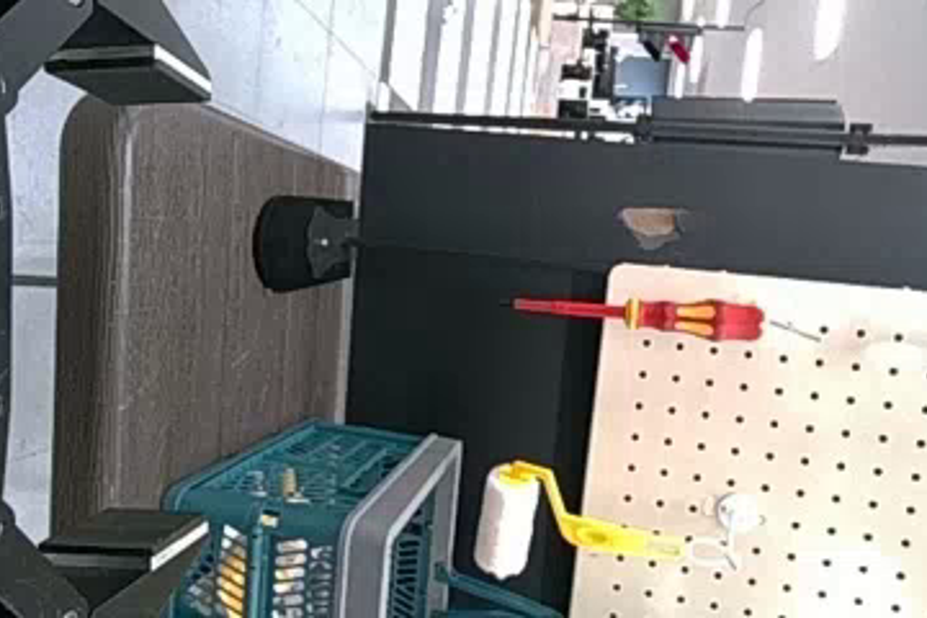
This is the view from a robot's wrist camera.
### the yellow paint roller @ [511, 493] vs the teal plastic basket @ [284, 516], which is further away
yellow paint roller

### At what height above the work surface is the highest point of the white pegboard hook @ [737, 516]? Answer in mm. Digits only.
415

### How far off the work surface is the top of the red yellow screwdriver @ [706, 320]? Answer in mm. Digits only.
373

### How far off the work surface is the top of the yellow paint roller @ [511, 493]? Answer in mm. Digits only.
332

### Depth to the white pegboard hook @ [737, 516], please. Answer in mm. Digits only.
492

